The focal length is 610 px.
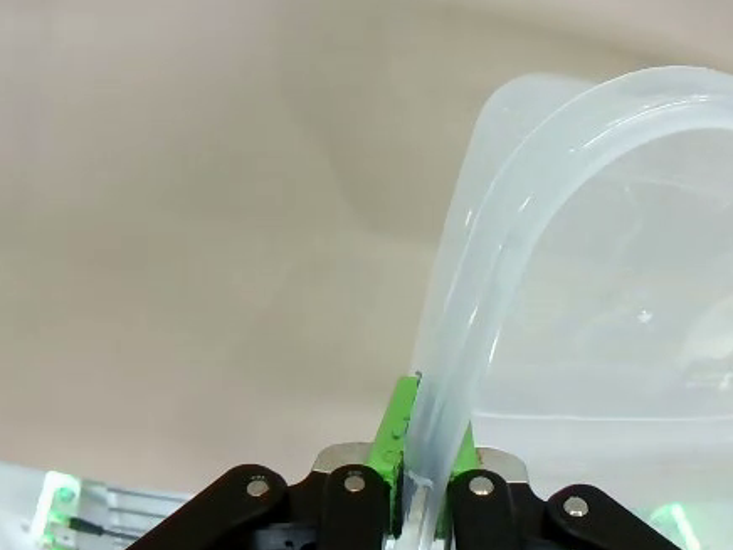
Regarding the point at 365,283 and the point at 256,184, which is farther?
the point at 365,283

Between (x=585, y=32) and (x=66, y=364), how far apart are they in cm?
32.4

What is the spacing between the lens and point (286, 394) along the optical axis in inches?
13.34

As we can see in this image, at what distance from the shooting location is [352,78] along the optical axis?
10.33 inches

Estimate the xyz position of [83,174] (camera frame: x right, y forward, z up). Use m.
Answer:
(-0.136, 0.268, 0.048)

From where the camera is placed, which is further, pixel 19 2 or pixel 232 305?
pixel 232 305

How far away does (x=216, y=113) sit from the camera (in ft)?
0.86

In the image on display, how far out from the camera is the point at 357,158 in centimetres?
28.0

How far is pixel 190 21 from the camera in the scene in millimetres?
243

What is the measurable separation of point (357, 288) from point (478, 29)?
0.462ft

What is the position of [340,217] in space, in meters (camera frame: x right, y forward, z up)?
(-0.013, 0.293, 0.028)

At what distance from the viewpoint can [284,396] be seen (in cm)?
33.9

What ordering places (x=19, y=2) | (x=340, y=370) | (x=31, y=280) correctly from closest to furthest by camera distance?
(x=19, y=2) < (x=31, y=280) < (x=340, y=370)

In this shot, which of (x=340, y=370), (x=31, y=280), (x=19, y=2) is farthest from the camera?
(x=340, y=370)

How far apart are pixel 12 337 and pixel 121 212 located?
106mm

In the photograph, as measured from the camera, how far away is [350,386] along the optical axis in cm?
34.1

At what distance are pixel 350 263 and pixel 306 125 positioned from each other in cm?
7.4

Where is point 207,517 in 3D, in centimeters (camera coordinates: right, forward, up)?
(-2.8, 9.9, -4.2)

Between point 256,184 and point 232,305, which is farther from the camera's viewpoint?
point 232,305

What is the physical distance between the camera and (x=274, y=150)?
0.27m

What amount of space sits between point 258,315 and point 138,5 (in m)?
0.16

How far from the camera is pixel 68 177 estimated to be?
26.8 centimetres

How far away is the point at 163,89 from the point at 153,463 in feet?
0.75
